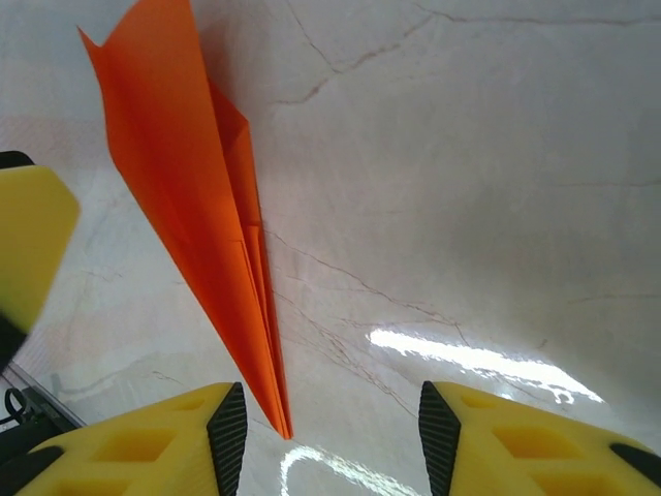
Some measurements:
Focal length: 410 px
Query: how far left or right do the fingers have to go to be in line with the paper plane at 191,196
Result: Left: 6.1 cm
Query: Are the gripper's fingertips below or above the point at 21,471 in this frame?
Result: Above
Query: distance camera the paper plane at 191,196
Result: 17.9 cm
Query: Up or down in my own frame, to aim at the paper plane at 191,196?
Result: Up
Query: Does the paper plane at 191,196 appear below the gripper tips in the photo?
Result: No
